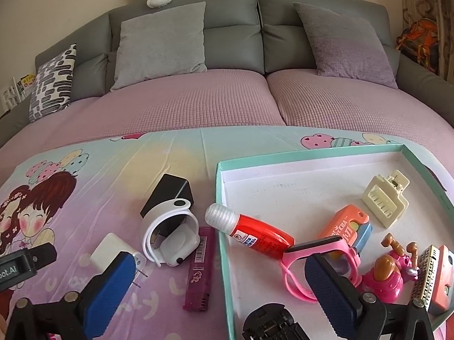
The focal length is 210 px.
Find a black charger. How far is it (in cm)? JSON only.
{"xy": [169, 193], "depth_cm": 19.1}
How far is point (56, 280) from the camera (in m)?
0.166
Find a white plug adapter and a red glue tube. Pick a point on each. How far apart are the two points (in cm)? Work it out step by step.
White plug adapter: at (108, 252), depth: about 16.7 cm
Red glue tube: at (255, 233), depth: about 14.9 cm
Difference across the image: about 13.3 cm
Depth difference = 16.7 - 14.9 = 1.8 cm
Distance = sqrt(difference across the image^2 + depth difference^2) = sqrt(13.3^2 + 1.8^2) = 13.4 cm
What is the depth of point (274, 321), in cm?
11.2
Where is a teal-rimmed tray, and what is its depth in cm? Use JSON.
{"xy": [270, 197], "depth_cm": 21.4}
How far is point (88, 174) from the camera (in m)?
0.288
